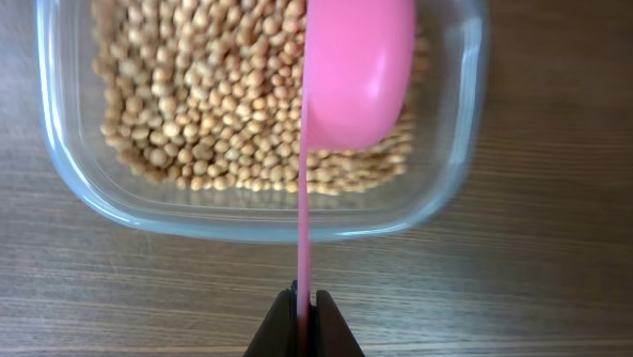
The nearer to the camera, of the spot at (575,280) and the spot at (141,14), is the spot at (141,14).
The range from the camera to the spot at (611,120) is 23.7 cm.
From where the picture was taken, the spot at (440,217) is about 22.9 cm away.
